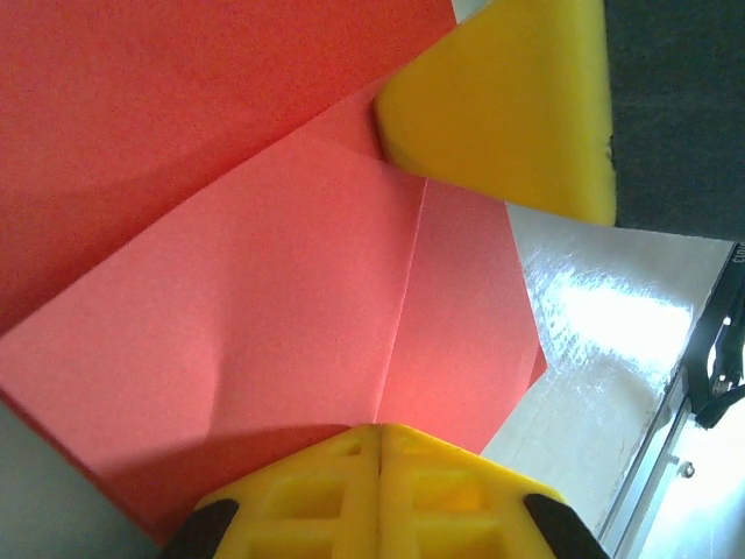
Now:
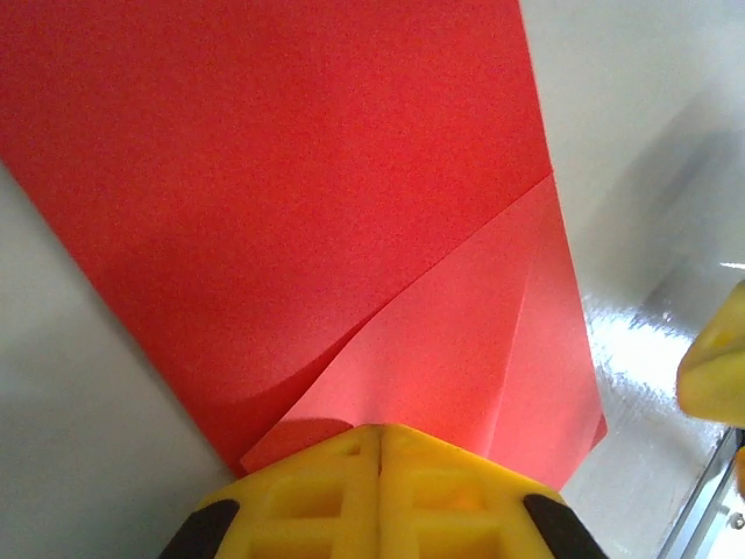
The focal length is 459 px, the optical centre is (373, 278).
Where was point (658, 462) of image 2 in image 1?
[606, 408]
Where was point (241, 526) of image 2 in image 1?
on the gripper
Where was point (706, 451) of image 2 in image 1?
[654, 397]
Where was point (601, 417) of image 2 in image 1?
[539, 351]
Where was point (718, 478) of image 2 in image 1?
[668, 426]
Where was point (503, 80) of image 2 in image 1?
out of view
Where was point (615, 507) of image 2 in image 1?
[562, 456]
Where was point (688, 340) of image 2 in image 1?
[630, 275]
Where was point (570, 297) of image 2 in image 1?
[493, 206]
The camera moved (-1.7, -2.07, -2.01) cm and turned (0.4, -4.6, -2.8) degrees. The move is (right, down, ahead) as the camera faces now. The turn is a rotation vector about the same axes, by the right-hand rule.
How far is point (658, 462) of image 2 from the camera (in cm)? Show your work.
Match in image 1: (606, 408)
Lens distortion: small
Corrected for the turn = (606, 408) rotated by (-0.4, 4.6, 2.8) degrees = (648, 430)
Parallax in y = 430 - 462 = -32 px
Pixels from centre = 430 - 278 = 152 px
Depth = (focal length × move down - pixels from centre × move ahead) / parallax = (459 × (-2.07) - 152 × (-2.01)) / (-32) = (-950.13 - (-305.52)) / (-32) = -644.61 / (-32) = 20.1 cm
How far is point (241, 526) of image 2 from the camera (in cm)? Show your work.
Match in image 1: it moves with the camera, so can't triangulate
Estimated depth ≈ 5.8 cm
